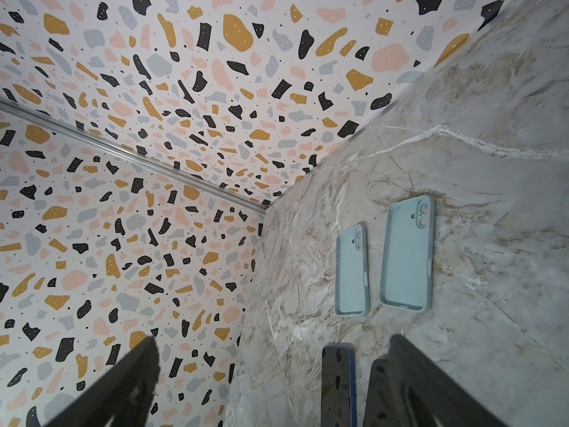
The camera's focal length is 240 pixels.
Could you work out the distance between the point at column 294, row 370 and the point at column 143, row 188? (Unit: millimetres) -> 754 millimetres
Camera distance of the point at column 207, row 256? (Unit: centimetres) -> 90 centimetres
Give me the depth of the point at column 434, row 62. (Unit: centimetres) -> 44 centimetres
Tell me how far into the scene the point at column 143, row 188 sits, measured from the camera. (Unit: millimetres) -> 854 millimetres
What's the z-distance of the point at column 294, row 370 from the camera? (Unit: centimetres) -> 49 centimetres
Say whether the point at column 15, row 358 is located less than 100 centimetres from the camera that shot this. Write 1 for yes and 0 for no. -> 1
